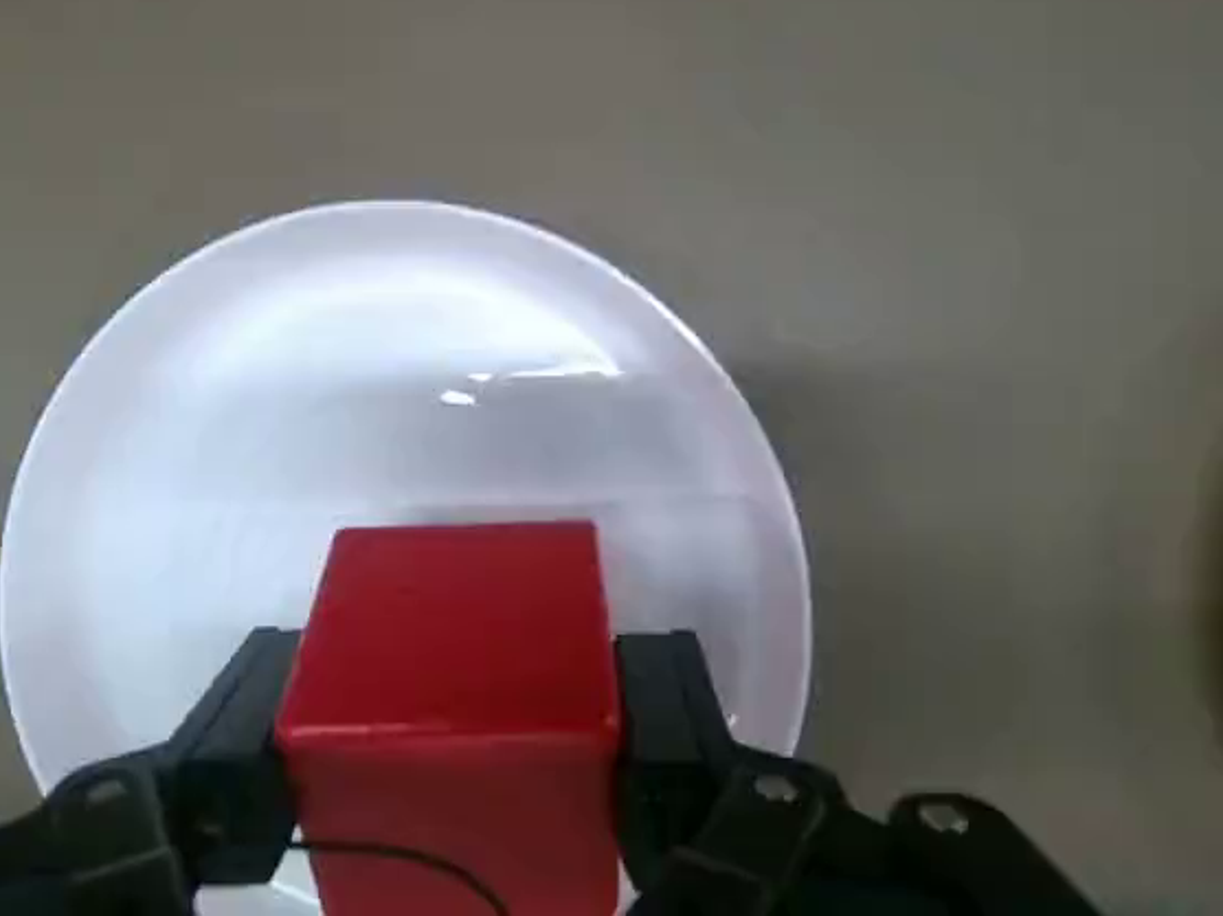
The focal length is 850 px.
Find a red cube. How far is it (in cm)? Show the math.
Pixel: (455, 666)
Edges: (277, 718), (622, 718)
Apparent size = 622 - 277 = 345 px
Real size ≈ 4.6 cm
Depth = focal length × real size / apparent size = 850 × 4.6 / 345 = 11.3 cm
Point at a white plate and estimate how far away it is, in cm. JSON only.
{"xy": [257, 414], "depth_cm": 20.3}
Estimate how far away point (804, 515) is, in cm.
19.6
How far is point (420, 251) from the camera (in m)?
0.193
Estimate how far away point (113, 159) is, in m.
0.212
